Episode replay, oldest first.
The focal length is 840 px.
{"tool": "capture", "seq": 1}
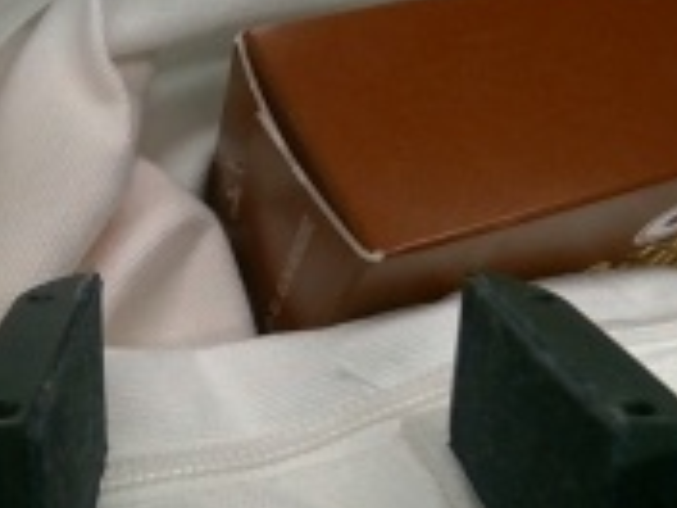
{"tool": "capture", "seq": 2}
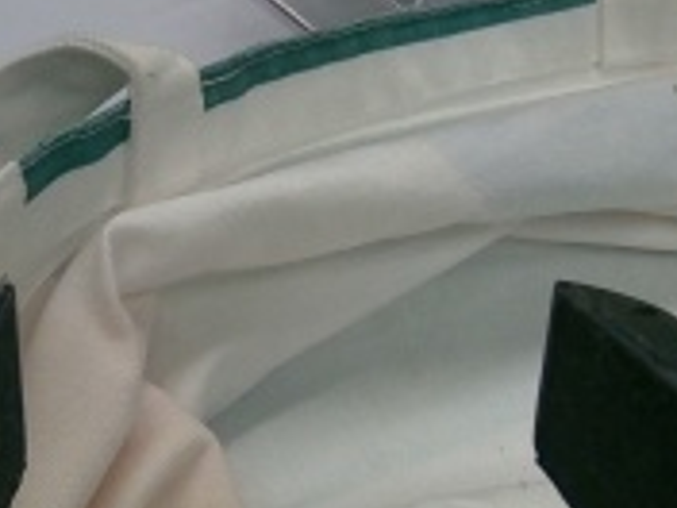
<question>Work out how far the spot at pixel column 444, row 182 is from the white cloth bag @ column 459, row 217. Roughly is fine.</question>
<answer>about 11 mm</answer>
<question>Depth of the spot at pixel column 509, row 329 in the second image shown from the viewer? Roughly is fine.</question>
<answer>about 251 mm</answer>
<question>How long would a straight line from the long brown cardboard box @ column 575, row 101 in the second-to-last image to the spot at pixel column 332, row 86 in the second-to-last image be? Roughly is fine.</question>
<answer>about 42 mm</answer>
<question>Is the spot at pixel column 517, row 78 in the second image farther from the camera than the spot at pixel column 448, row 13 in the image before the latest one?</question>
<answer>yes</answer>
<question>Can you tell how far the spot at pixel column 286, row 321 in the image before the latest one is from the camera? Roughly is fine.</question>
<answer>about 146 mm</answer>
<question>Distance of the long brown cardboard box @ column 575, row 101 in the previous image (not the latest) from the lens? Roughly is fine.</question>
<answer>about 151 mm</answer>
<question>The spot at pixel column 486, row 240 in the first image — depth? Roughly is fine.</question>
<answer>about 135 mm</answer>
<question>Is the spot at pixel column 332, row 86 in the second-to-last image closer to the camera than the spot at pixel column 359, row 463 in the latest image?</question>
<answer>yes</answer>
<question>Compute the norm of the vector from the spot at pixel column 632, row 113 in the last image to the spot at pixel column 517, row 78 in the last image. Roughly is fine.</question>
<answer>about 43 mm</answer>
